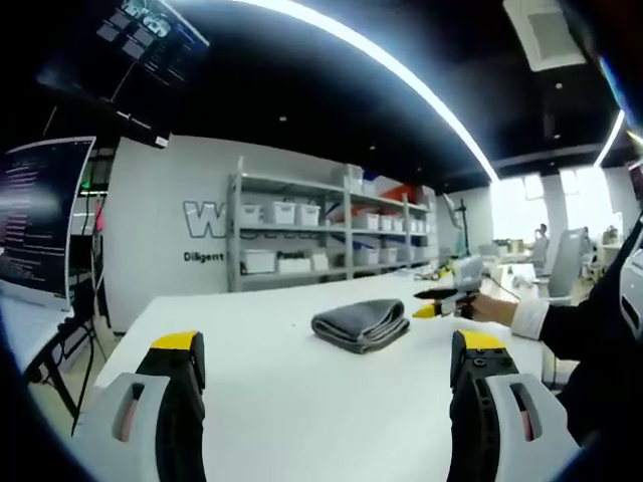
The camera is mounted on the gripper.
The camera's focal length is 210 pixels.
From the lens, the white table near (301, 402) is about 22.8 centimeters away.
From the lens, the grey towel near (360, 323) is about 42.4 centimeters away.
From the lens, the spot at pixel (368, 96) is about 215.4 centimeters away.
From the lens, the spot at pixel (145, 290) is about 178.8 centimeters away.
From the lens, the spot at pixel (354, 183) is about 318.3 centimeters away.
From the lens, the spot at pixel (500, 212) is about 433.4 centimeters away.
